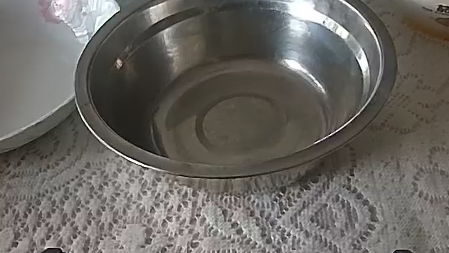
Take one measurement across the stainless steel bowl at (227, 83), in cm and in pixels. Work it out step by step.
Real size ≈ 16.5 cm
Edge pixels: (75, 82), (393, 82)
Size in the image = 393 - 75 = 318 px
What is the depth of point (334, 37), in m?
0.32
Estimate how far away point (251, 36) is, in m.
0.35
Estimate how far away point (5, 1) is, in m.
0.40
